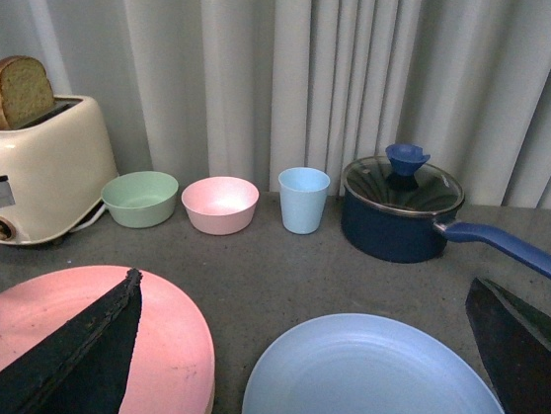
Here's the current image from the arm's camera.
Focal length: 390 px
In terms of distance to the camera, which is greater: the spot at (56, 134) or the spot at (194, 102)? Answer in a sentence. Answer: Checking the spot at (56, 134) against the spot at (194, 102), the farther from the camera turns out to be the spot at (194, 102).
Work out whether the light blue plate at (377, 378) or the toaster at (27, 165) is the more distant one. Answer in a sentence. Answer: Between the toaster at (27, 165) and the light blue plate at (377, 378), the one that lies farther from the camera is the toaster.
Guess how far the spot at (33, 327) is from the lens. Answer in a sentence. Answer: From the lens, the spot at (33, 327) is about 39.1 centimetres away.
